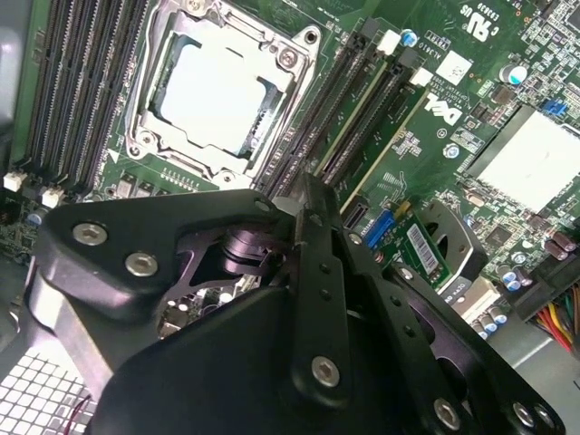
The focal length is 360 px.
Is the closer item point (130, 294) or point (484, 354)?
point (130, 294)

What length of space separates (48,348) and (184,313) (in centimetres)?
17.7

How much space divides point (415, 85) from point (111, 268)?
0.142m

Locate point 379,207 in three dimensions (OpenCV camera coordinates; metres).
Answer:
(0.053, -0.004, 0.208)

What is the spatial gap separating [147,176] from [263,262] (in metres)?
0.117

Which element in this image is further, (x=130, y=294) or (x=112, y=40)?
(x=112, y=40)

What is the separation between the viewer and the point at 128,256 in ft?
0.238

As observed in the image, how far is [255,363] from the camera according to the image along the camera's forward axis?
6.7 cm

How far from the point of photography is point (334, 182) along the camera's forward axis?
0.648 ft

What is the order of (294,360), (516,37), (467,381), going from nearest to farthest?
(294,360) → (467,381) → (516,37)

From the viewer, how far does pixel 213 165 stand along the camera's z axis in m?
0.193

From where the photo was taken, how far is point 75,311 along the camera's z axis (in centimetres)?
6.7

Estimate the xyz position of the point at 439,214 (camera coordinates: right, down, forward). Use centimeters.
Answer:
(7.2, 0.0, 17.0)

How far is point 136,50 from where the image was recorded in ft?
0.554

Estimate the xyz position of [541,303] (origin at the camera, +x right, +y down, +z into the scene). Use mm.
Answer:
(151, 53, 212)

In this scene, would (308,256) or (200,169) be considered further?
(200,169)

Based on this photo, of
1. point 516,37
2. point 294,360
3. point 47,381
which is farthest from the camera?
point 47,381

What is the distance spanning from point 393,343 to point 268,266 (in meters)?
0.050

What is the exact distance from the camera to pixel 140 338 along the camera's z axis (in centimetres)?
6.9

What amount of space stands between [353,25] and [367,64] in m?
0.018

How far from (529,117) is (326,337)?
0.164m

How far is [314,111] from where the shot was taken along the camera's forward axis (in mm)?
181

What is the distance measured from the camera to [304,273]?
0.298ft
